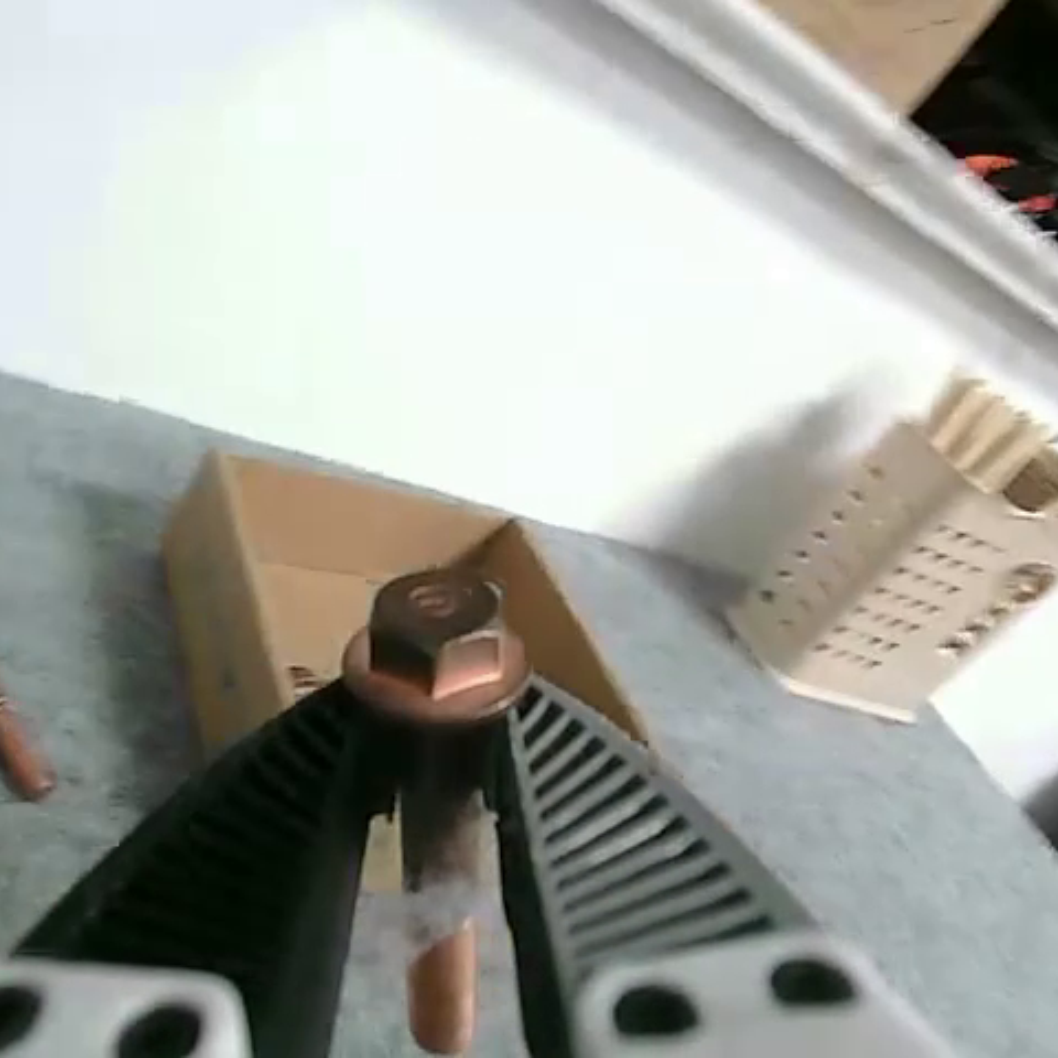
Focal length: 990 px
Could you tell me the width of the pale wooden rack located at (913, 567)?
A. 12.2 cm
B. 18.5 cm
A.
Need the farther of the box located at (234, 607) and the pale wooden rack located at (913, 567) from the camera.
A. the pale wooden rack
B. the box
A.
Give me a length estimate for the pale wooden rack located at (913, 567).
A. 7.2 cm
B. 10.2 cm
C. 14.6 cm
D. 20.7 cm
D.
So how far away from us is the copper bolt located at (435, 644) in this picture?
A. 21.5 cm
B. 10.9 cm
B.
